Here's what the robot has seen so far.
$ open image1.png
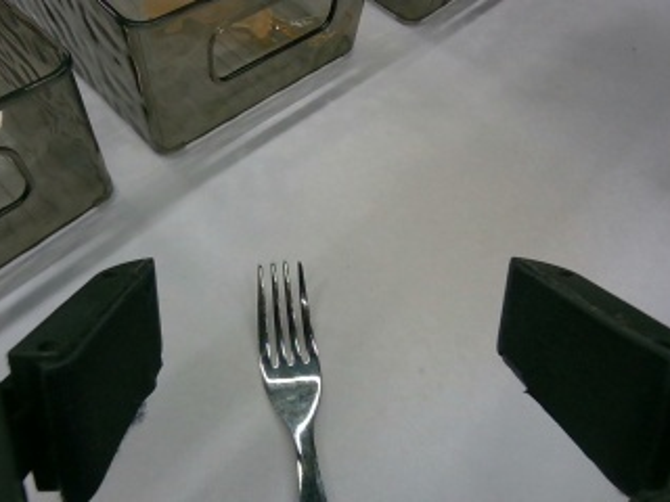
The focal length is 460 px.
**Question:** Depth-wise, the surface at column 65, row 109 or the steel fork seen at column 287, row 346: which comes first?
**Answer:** The surface at column 65, row 109.

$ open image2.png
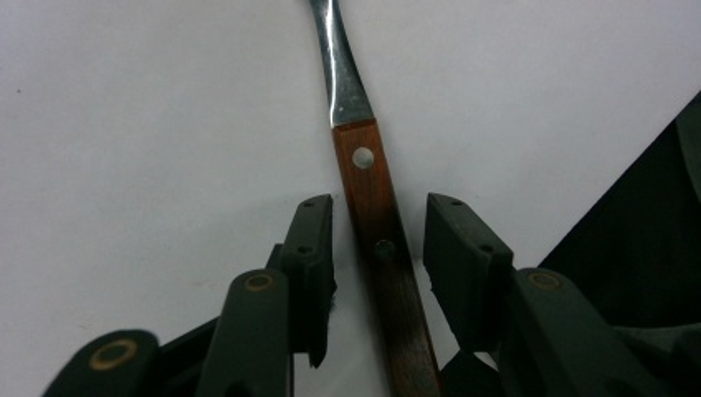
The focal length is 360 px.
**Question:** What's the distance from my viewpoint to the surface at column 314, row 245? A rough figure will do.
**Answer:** 7 centimetres.

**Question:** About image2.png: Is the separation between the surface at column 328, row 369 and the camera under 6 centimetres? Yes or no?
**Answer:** No.

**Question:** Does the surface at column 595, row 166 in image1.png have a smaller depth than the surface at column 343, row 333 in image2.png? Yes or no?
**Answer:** No.

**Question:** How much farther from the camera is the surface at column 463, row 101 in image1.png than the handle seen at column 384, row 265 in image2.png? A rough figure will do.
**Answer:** 19 centimetres.

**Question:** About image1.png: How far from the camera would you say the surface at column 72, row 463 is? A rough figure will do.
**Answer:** 6 centimetres.

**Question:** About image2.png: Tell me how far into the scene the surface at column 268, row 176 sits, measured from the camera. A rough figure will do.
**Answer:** 11 centimetres.

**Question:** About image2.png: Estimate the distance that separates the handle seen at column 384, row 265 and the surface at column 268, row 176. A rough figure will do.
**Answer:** 4 centimetres.

